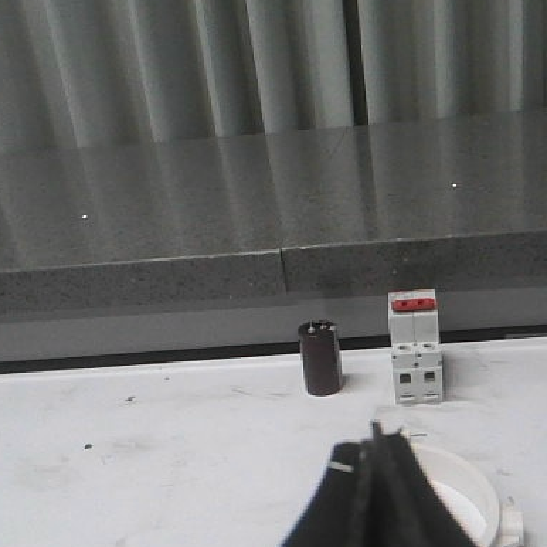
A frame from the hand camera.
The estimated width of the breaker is 35 mm.
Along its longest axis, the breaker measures 81 mm.
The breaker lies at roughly 500 mm from the camera.
